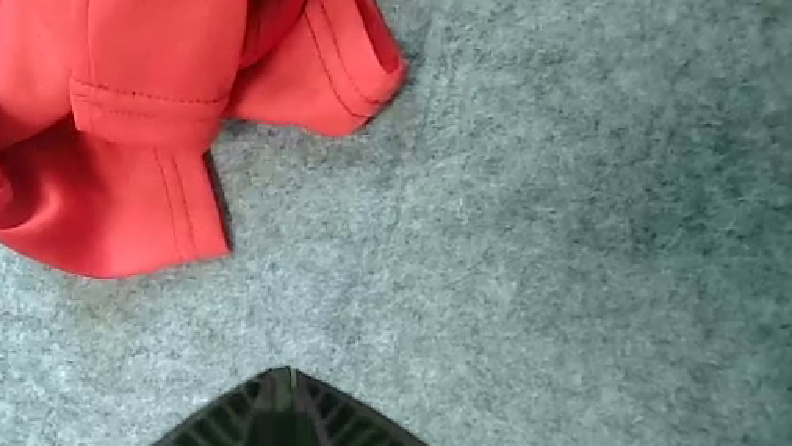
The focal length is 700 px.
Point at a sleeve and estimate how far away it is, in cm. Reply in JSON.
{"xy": [119, 49], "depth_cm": 20.7}
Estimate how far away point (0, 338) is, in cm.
27.9
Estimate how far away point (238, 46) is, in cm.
21.3
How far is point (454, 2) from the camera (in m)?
0.236
